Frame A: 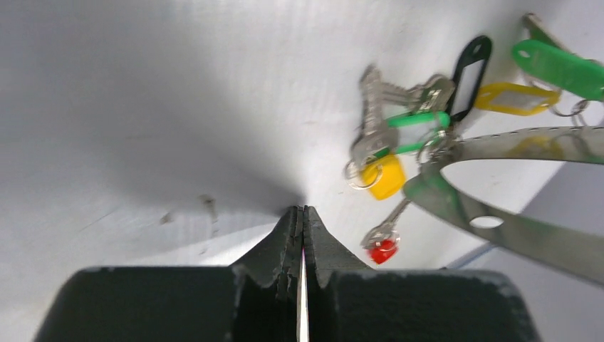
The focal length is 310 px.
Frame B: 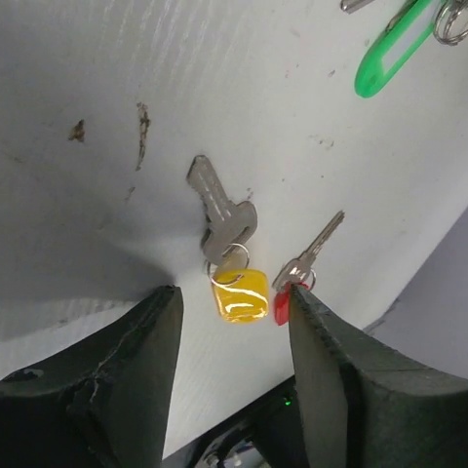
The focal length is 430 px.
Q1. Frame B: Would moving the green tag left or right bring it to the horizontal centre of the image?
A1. left

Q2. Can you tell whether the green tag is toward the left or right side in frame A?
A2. right

